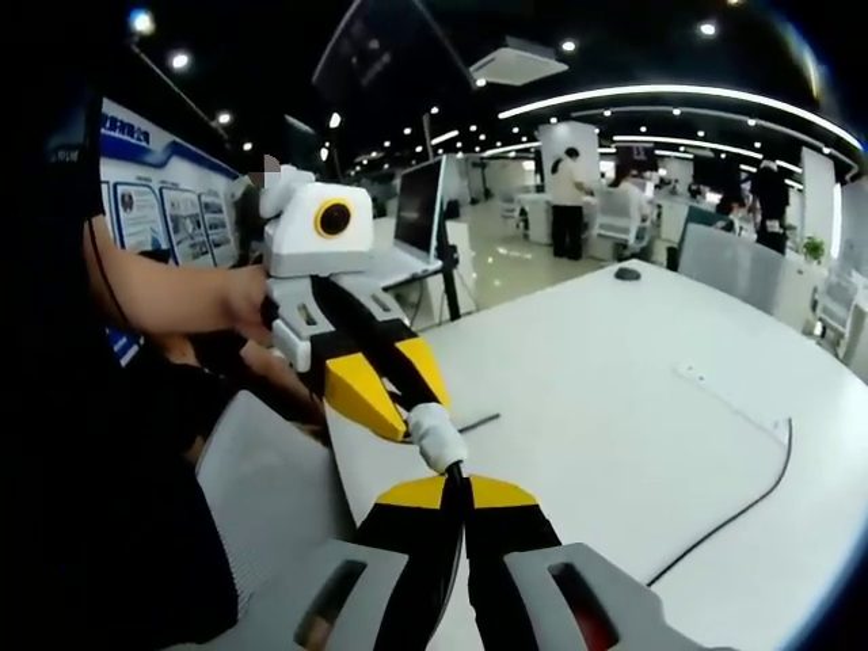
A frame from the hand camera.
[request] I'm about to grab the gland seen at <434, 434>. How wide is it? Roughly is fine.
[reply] About 2 cm.
